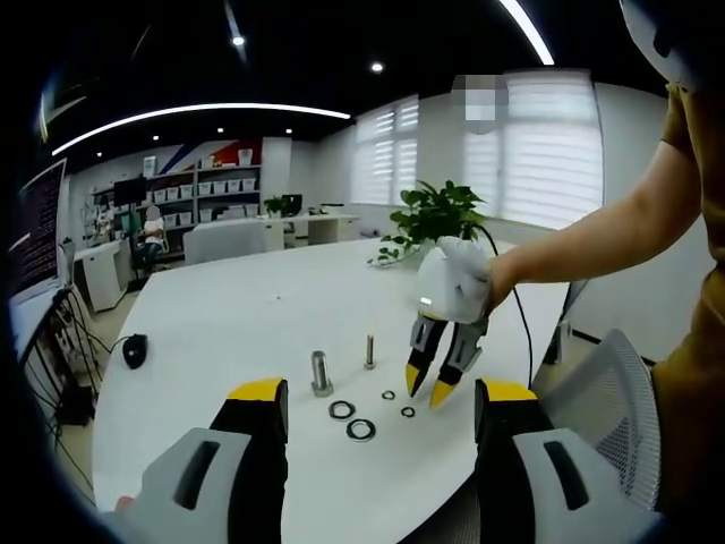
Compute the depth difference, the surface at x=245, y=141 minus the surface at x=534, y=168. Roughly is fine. 6 feet
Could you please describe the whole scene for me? A bright office or workshop is seen past two gripper fingers with yellow tips, with a large white table in the middle. Metal hardware lies on the table, and a person on the right is reaching over it with another gripper device. Shelves, desks, a leafy plant and windows with blinds fill the background.
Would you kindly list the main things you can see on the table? On the table there are two bolts, several metal rings, a green leafy plant, a black cable and a small black object near the left edge.
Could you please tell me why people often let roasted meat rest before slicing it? Resting helps the meat keep more of its juices when it is sliced.
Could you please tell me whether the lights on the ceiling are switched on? Yes, the ceiling lights are on.
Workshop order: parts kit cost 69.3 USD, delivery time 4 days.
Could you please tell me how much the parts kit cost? 69.3 USD
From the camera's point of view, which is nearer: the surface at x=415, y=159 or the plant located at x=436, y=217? the plant located at x=436, y=217
